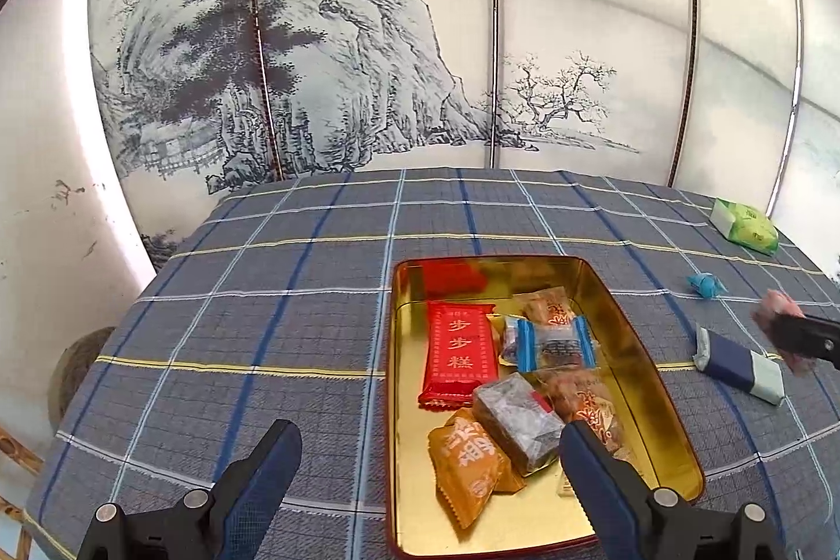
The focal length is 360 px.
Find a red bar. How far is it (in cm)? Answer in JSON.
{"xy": [456, 349], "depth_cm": 27.3}
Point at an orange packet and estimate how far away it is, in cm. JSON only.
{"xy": [468, 465], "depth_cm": 17.9}
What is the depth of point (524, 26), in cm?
53.5
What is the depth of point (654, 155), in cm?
69.8
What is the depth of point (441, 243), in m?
0.42
